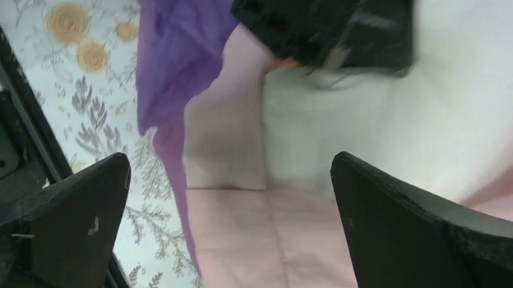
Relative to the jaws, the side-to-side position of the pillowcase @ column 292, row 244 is 0.03 meters to the right.
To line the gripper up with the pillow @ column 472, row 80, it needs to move 0.13 meters to the right.
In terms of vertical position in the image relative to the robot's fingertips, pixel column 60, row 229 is further down.
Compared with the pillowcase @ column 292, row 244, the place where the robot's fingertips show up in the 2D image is higher.
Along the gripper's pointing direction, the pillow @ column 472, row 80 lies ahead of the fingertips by 0.05 meters.
